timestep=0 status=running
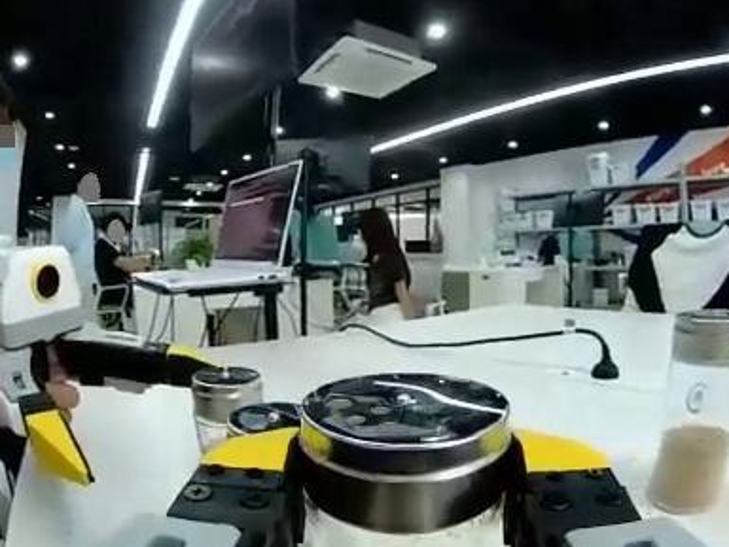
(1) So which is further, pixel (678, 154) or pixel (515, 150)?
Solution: pixel (515, 150)
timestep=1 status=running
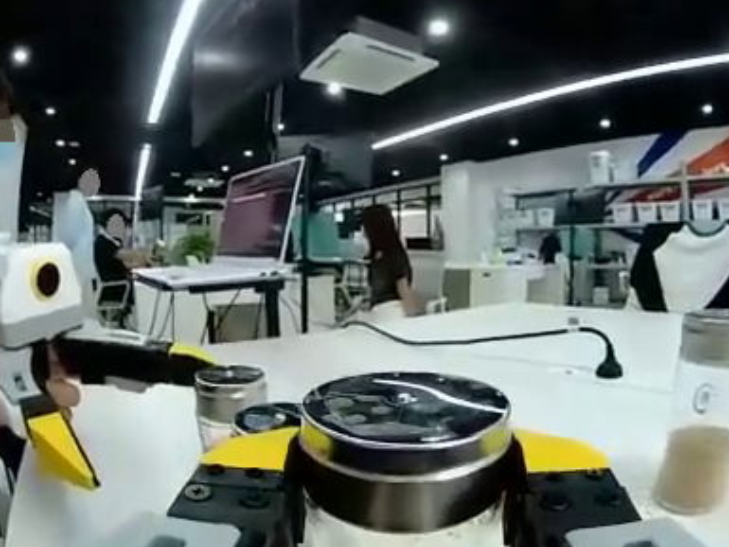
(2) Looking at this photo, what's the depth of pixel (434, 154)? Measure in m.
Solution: 5.68
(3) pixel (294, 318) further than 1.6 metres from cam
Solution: Yes.
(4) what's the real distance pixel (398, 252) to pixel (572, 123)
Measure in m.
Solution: 4.02
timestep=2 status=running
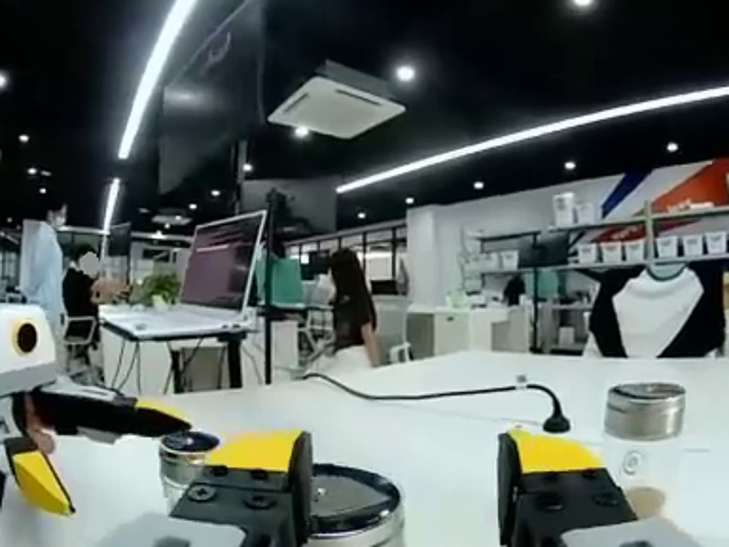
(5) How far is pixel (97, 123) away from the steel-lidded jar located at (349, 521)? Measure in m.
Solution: 5.15
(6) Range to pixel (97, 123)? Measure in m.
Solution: 3.72
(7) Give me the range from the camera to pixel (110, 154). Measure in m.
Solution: 4.49
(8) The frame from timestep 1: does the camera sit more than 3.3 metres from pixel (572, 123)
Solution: Yes.
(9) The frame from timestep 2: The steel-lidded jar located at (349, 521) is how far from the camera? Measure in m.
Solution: 0.10
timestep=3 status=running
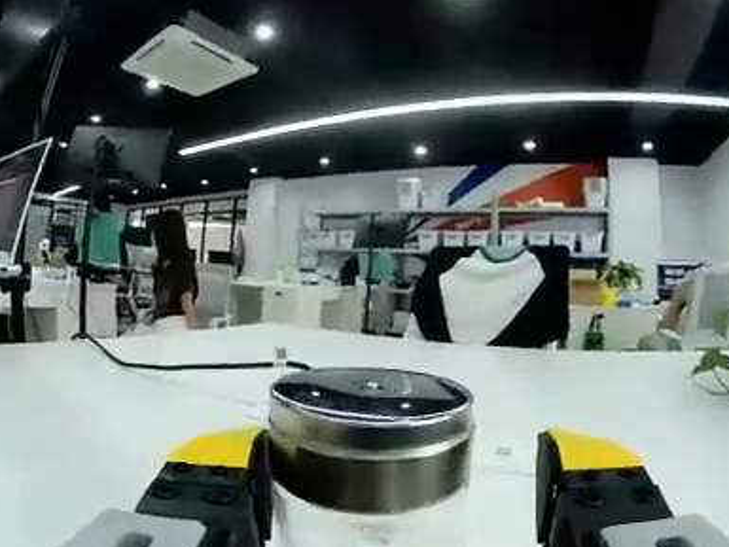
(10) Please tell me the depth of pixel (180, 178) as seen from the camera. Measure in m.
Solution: 5.60
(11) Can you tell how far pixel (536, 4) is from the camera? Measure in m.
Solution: 2.27
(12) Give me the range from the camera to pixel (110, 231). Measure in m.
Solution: 1.62
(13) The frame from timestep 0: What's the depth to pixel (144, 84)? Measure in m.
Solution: 3.64
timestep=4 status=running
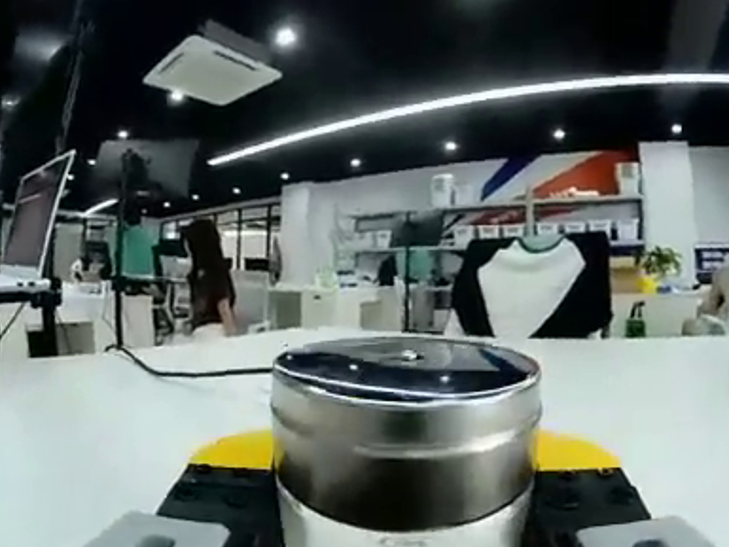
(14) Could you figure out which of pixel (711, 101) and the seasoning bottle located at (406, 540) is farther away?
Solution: pixel (711, 101)
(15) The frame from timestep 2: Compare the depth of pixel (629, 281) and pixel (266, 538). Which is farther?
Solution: pixel (629, 281)
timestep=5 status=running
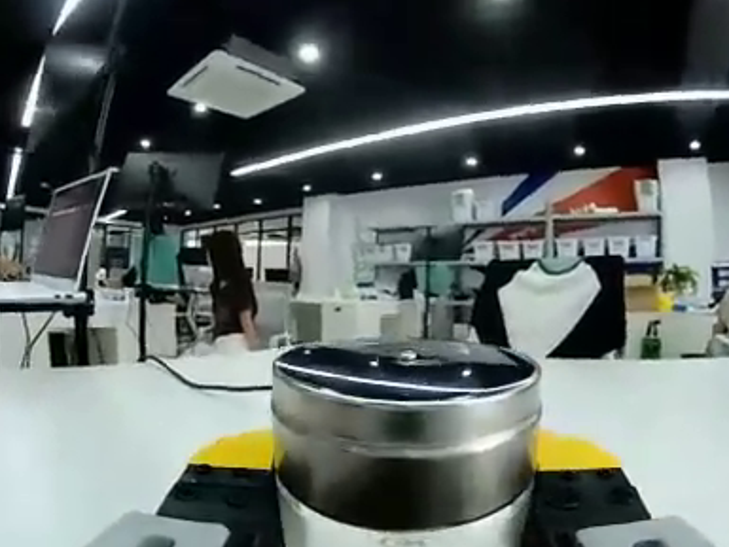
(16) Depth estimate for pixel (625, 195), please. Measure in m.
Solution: 4.13
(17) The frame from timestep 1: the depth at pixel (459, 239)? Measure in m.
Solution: 5.50
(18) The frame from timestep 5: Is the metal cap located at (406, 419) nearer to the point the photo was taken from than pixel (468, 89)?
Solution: Yes.
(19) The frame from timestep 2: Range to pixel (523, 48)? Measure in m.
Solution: 2.76
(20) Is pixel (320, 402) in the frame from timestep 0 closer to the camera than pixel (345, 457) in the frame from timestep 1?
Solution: No.
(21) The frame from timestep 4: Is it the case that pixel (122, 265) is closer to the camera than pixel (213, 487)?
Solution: No.
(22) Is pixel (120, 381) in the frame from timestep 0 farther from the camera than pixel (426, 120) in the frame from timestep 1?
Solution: No.
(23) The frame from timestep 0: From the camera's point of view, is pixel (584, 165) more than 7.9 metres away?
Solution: No.
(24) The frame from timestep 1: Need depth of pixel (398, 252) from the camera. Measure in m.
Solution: 2.47
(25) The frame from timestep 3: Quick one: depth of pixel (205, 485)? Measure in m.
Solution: 0.08
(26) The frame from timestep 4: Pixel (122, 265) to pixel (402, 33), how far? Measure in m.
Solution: 2.78
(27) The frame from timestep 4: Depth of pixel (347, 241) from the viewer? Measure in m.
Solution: 5.72
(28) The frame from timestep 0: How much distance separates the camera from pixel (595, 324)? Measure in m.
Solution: 0.79
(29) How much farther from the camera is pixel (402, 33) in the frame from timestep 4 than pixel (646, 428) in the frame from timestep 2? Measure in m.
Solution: 2.76
